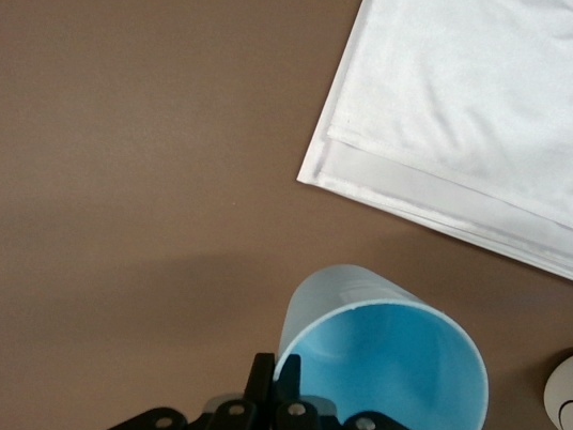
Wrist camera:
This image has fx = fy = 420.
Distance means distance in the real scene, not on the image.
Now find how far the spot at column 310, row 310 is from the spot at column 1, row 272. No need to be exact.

~33 cm

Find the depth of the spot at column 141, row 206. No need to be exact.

~35 cm

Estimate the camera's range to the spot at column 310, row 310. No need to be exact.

~15 cm

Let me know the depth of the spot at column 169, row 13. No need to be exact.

~33 cm

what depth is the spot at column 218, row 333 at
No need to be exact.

~36 cm

